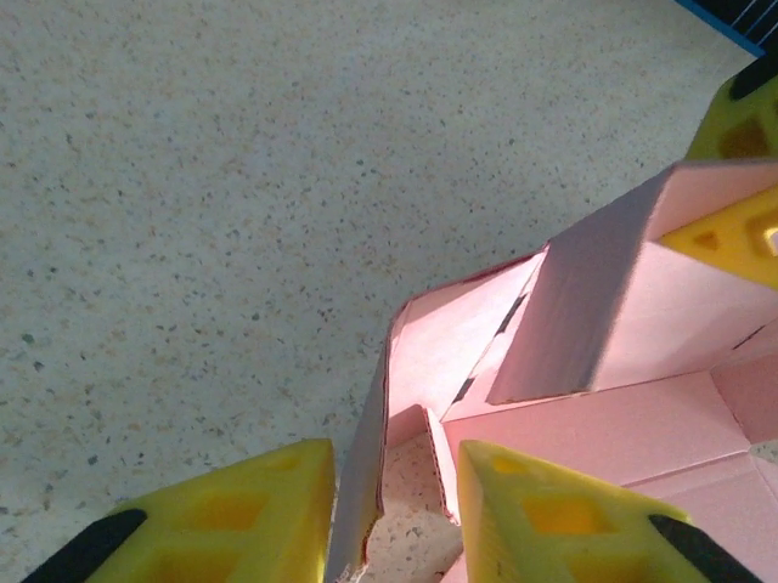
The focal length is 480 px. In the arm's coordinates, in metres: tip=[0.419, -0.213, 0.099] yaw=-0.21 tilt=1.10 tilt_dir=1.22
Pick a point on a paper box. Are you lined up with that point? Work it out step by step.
Paper box: pixel (627, 391)
Where the gripper would land if lowered straight down: (330, 528)
Gap right in the image ≈ 0.134 m
Gap up in the image ≈ 0.063 m
Image right, in the arm's axes = (cos(yaw), sin(yaw)) = (cos(-0.21), sin(-0.21)) = (0.978, -0.208)
Image up, in the arm's axes = (-sin(yaw), cos(yaw)) = (0.208, 0.978)
Move = gap right × image right + gap up × image up = 0.134 × (0.978, -0.208) + 0.063 × (0.208, 0.978) = (0.144, 0.034) m
Target = tip + move = (0.419, -0.213) + (0.144, 0.034) = (0.563, -0.179) m
Distance to move = √(0.144² + 0.034²) = 0.148 m
Lined up (within 0.02 m)? 0.148 ≥ 0.02, so no
